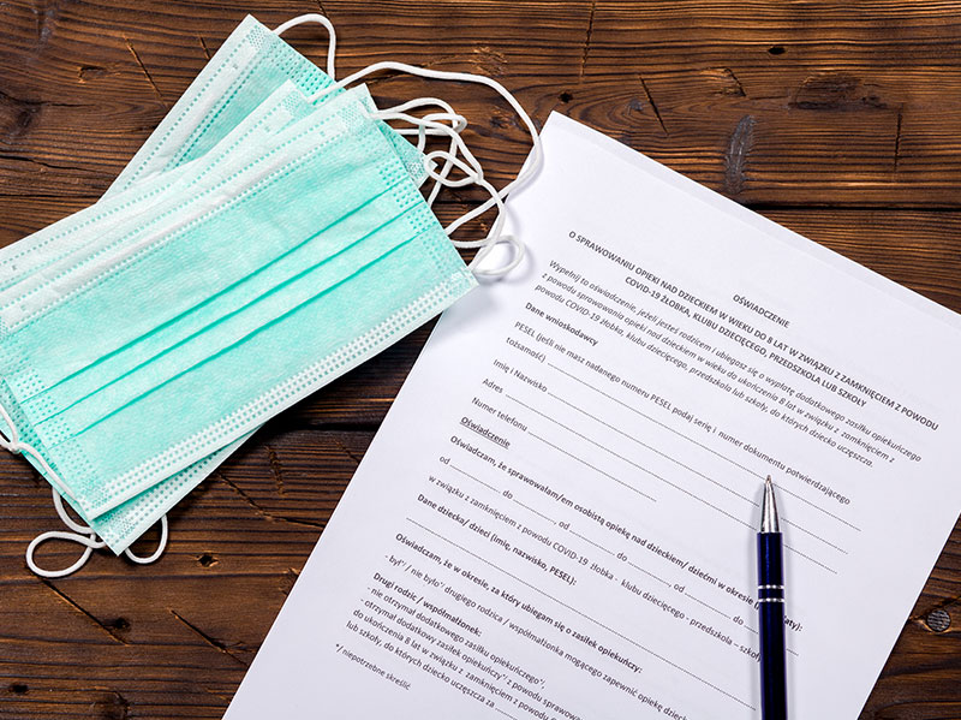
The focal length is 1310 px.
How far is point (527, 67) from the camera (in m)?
0.52
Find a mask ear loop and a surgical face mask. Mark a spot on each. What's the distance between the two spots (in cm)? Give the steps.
Mask ear loop: at (495, 195), depth ≈ 50.8 cm
Surgical face mask: at (239, 99), depth ≈ 51.2 cm
Difference in the image plane ≈ 10.7 cm
Depth difference = 51.2 - 50.8 = 0.4 cm
Total distance = sqrt(difference in the image plane^2 + depth difference^2) = sqrt(10.7^2 + 0.4^2) = 10.7 cm
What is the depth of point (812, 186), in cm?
51.3
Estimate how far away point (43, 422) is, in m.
0.49
